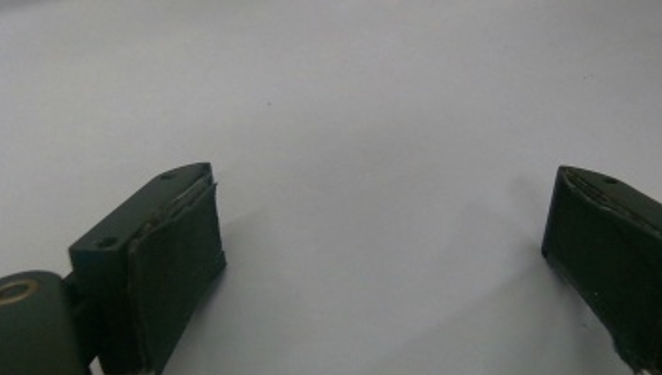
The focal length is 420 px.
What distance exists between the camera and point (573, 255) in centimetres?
7.6

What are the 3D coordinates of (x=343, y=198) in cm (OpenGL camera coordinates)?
(0.4, -0.3, -11.3)

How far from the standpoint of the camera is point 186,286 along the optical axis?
0.078m

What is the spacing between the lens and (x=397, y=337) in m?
0.091

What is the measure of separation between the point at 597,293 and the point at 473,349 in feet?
0.099

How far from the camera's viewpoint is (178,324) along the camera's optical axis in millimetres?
74

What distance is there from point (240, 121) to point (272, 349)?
70 mm

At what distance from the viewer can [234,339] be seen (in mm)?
93

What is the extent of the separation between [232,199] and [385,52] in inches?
3.04

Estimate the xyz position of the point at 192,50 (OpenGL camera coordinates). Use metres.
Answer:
(-0.049, 0.048, -0.151)

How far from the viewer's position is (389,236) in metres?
0.106

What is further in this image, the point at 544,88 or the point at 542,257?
the point at 544,88

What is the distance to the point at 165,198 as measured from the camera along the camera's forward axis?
77mm

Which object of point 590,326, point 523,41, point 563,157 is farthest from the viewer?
point 523,41

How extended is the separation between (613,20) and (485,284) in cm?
13.1

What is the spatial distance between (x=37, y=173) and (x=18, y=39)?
0.223ft

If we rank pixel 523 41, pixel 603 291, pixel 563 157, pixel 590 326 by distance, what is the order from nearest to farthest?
1. pixel 603 291
2. pixel 590 326
3. pixel 563 157
4. pixel 523 41

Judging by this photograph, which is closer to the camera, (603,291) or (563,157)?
(603,291)

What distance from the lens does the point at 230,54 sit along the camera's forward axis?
150 millimetres

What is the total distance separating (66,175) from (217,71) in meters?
0.056

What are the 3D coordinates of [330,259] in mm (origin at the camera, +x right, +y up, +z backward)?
(0, -18, -103)

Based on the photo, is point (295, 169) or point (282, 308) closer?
point (282, 308)

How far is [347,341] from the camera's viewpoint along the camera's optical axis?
91 millimetres
